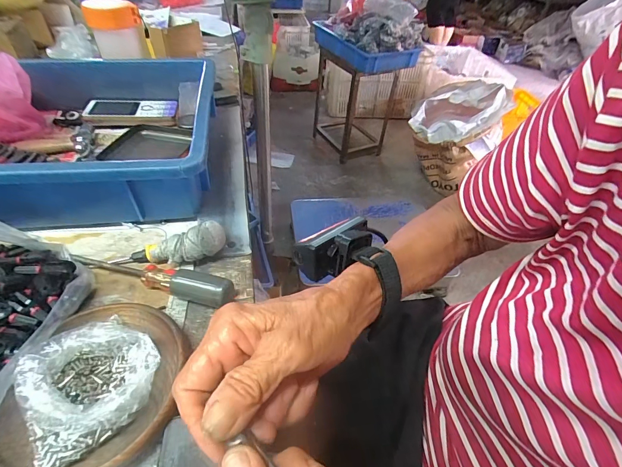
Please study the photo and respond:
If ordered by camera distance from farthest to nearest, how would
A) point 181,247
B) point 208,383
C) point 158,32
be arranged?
point 158,32
point 181,247
point 208,383

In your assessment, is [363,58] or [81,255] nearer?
[81,255]

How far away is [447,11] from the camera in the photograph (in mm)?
2205

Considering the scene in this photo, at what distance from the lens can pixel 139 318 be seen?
25.3cm

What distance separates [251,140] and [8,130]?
127.6 cm

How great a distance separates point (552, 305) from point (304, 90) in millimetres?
2313

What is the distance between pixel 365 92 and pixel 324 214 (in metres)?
0.992

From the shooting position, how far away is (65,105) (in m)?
0.486

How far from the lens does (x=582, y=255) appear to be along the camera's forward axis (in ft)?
0.728

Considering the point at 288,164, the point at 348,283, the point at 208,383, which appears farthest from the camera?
the point at 288,164

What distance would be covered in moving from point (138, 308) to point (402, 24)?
129.1 centimetres

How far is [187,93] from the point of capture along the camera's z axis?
44.9 cm

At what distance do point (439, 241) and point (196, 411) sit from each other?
23.3 cm

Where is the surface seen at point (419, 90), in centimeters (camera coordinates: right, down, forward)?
(61.1, -80.6, 186.3)

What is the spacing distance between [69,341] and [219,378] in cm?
11.7

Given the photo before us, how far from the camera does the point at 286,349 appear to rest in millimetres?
165

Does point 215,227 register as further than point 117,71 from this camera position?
No

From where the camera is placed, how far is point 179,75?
0.486 m

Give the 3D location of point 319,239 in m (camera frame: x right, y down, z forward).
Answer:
(0.006, 0.005, 0.265)

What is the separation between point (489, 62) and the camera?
6.326ft

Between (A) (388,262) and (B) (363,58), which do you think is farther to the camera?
(B) (363,58)

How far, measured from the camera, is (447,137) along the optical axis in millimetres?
1211

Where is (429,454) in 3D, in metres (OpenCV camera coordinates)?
(0.097, 0.181, 0.271)
